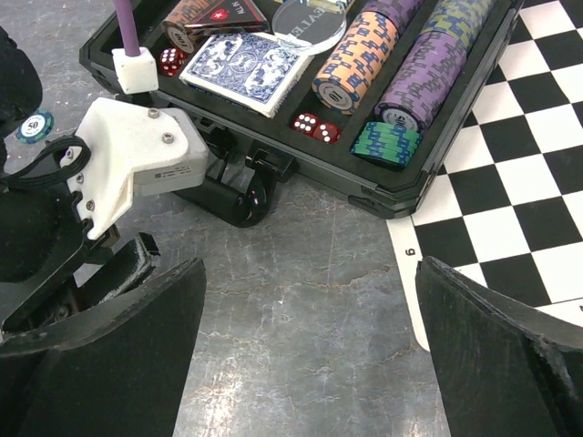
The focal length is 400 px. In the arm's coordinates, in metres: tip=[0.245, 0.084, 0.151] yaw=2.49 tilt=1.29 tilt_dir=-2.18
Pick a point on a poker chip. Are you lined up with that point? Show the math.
Poker chip: pixel (35, 127)
Where the gripper would land if lowered straight down: (344, 321)
Offset right in the image ≈ -0.308 m
Offset up in the image ≈ 0.201 m
Image right, in the arm's axes = (cos(yaw), sin(yaw)) = (cos(2.49), sin(2.49)) = (-0.795, 0.606)
Image up, in the arm's axes = (-sin(yaw), cos(yaw)) = (-0.606, -0.795)
Move = offset right × image right + offset up × image up = -0.308 × (-0.795, 0.606) + 0.201 × (-0.606, -0.795) = (0.123, -0.346) m
New position = tip + move = (0.245, 0.084) + (0.123, -0.346) = (0.368, -0.262) m
Length of the move = √(0.123² + (-0.346)²) = 0.367 m
Lined up (within 0.02 m)? 0.367 ≥ 0.02, so no
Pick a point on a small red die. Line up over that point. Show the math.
Small red die: pixel (172, 56)
Where the gripper would land if lowered straight down: (344, 321)
Offset right in the image ≈ -0.137 m
Offset up in the image ≈ 0.221 m
Image right, in the arm's axes = (cos(yaw), sin(yaw)) = (cos(2.49), sin(2.49)) = (-0.795, 0.606)
Image up, in the arm's axes = (-sin(yaw), cos(yaw)) = (-0.606, -0.795)
Move = offset right × image right + offset up × image up = -0.137 × (-0.795, 0.606) + 0.221 × (-0.606, -0.795) = (-0.025, -0.259) m
New position = tip + move = (0.245, 0.084) + (-0.025, -0.259) = (0.220, -0.175) m
Length of the move = √((-0.025)² + (-0.259)²) = 0.260 m
Lined up already (within 0.02 m)? 0.260 ≥ 0.02, so no
